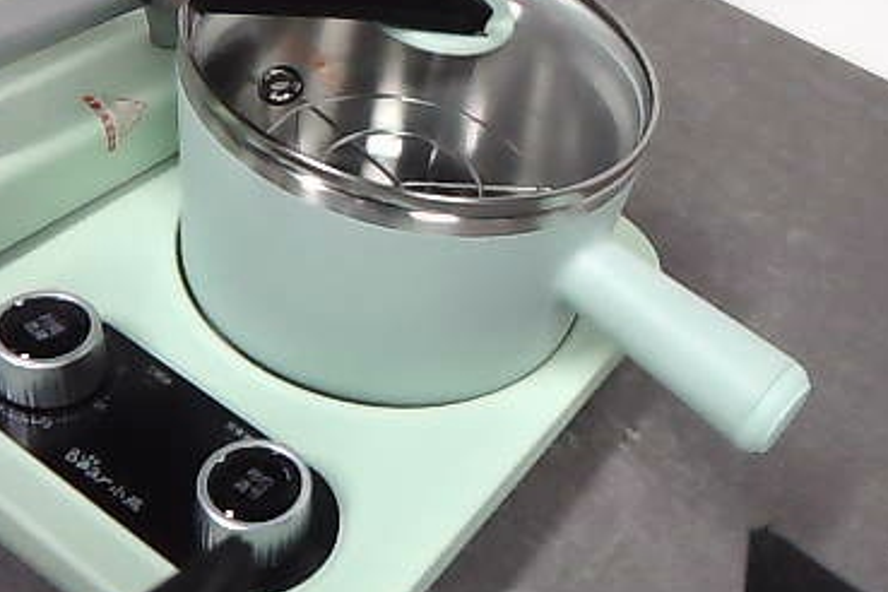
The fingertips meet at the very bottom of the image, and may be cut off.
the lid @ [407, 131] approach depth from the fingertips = 0.29 metres
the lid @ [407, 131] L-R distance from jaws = 0.03 metres left
